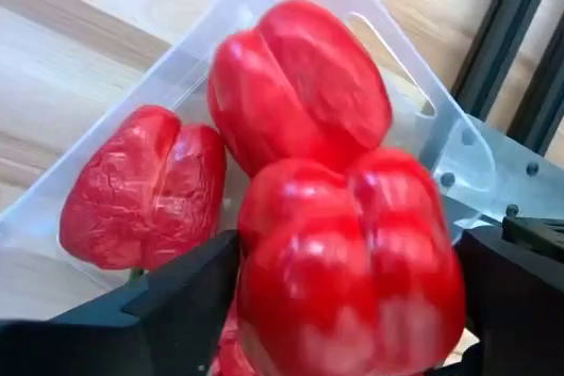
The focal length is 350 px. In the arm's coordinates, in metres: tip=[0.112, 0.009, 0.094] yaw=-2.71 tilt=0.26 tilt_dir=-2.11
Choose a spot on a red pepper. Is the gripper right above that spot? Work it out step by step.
Red pepper: pixel (349, 282)
Spot straight below the gripper: (358, 250)
Gap right in the image ≈ -0.010 m
Gap up in the image ≈ 0.004 m
Image right, in the arm's axes = (cos(yaw), sin(yaw)) = (cos(-2.71), sin(-2.71)) = (-0.908, -0.418)
Image up, in the arm's axes = (-sin(yaw), cos(yaw)) = (0.418, -0.908)
Move = gap right × image right + gap up × image up = -0.010 × (-0.908, -0.418) + 0.004 × (0.418, -0.908) = (0.011, 0.001) m
Target = tip + move = (0.112, 0.009) + (0.011, 0.001) = (0.123, 0.010) m
Distance to move = √(0.011² + 0.001²) = 0.011 m
Lined up (within 0.02 m)? 0.011 < 0.02, so yes
